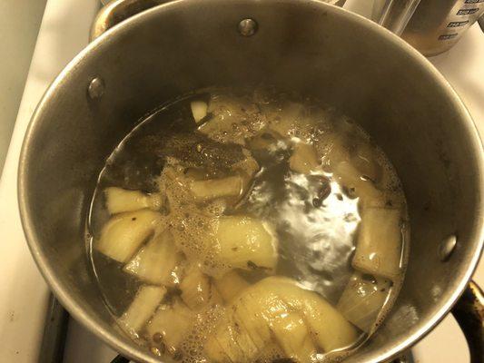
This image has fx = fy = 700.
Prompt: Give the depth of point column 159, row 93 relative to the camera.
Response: 18.2 inches

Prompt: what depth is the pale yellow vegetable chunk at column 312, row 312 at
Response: 15.3 inches

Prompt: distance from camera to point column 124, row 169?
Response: 17.9 inches

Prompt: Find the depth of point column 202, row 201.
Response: 17.1 inches

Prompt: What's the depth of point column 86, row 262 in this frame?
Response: 16.4 inches

